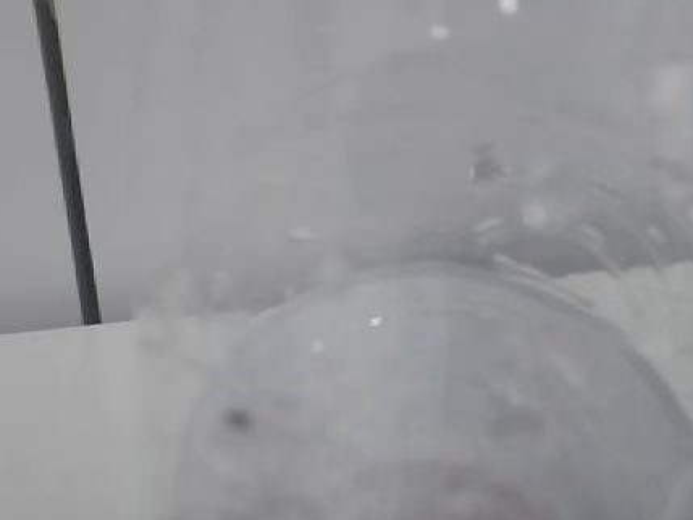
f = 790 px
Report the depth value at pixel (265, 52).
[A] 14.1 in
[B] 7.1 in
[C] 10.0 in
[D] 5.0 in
A
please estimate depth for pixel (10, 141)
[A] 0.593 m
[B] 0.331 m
B
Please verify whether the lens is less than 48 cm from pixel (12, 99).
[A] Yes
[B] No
A
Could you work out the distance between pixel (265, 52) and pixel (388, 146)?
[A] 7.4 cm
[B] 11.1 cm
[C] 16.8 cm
A
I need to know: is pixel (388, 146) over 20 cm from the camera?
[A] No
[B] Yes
B
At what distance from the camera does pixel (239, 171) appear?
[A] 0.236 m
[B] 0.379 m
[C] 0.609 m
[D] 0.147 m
B
